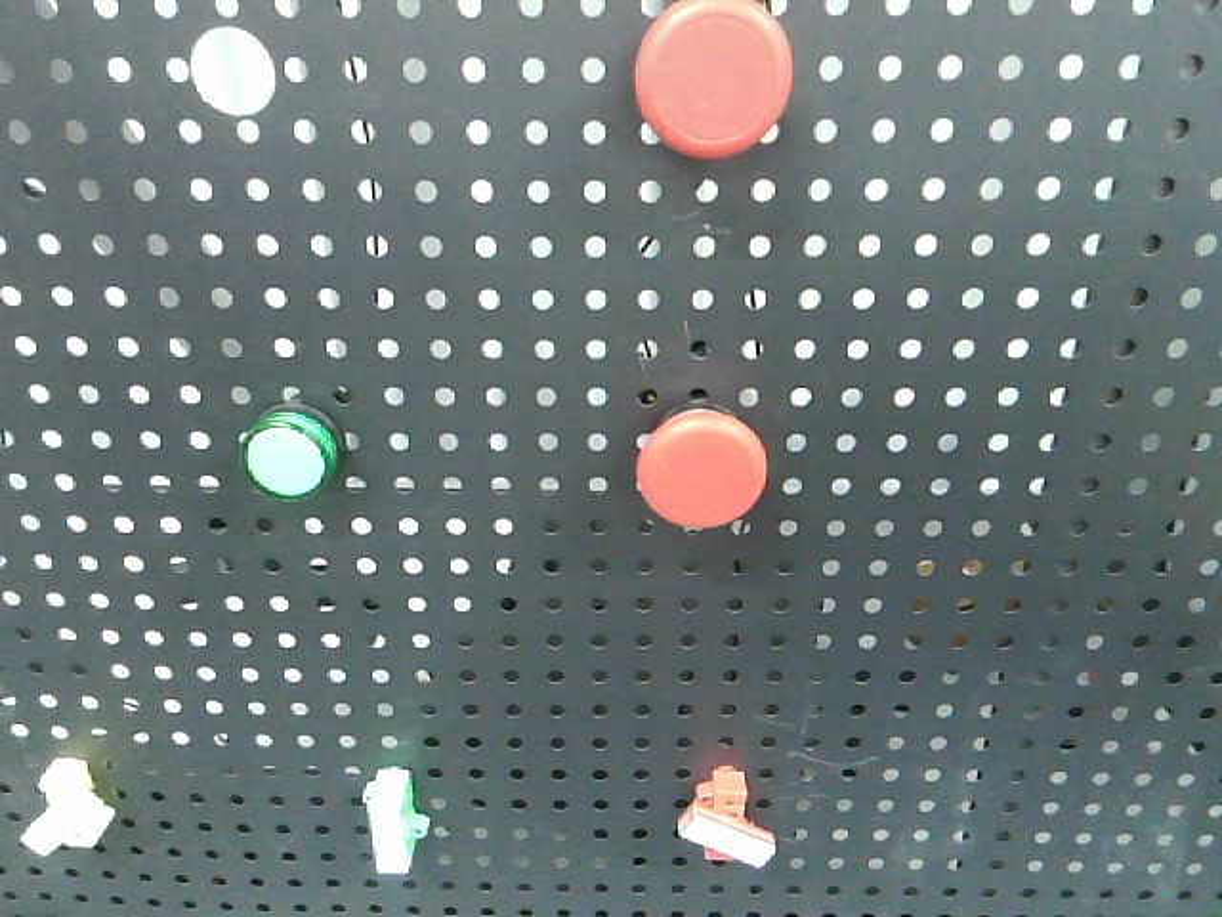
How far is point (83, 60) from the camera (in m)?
0.251
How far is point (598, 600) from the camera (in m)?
0.326
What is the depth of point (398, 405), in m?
0.294
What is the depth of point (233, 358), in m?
0.290
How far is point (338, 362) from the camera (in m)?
0.287
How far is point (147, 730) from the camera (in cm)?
35.9
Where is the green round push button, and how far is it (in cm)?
(285, 453), 28.7 cm
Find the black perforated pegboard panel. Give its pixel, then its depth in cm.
(957, 642), 33.5 cm
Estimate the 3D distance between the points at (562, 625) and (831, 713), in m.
0.107
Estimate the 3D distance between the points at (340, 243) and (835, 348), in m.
0.149
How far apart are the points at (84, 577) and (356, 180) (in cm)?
17.5
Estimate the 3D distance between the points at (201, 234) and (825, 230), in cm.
18.1
